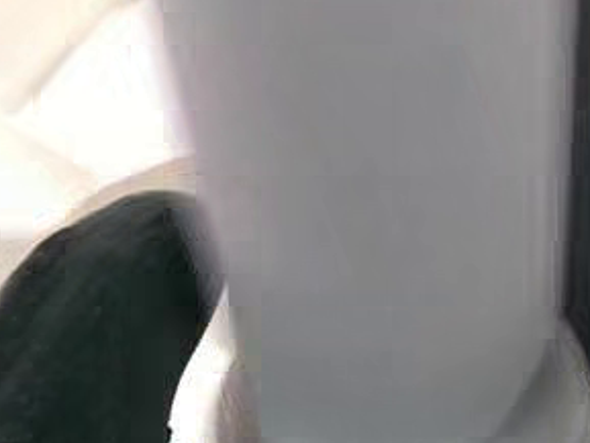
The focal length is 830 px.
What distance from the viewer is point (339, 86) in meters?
0.06

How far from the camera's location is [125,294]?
3.10 inches

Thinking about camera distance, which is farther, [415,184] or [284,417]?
[284,417]

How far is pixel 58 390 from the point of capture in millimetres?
69

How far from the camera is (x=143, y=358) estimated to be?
79 mm

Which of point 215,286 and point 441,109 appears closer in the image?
point 441,109

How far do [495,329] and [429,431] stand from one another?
15 millimetres

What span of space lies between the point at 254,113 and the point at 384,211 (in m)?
0.01

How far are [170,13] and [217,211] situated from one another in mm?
18

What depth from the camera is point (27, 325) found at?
71 mm

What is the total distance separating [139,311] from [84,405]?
0.45 inches

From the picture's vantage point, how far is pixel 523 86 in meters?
0.06

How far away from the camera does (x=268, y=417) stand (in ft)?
0.31

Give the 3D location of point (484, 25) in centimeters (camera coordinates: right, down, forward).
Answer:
(1.4, -1.5, 5.9)

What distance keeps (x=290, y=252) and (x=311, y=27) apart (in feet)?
0.07

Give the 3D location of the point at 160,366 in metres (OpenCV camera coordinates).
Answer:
(-0.012, 0.013, 0.082)

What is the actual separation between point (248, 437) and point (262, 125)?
0.04m

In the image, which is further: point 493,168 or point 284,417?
point 284,417

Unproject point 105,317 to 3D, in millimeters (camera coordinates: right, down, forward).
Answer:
(-16, 8, 76)

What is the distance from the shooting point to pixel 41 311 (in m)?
0.07

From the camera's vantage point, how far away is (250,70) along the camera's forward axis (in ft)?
0.22
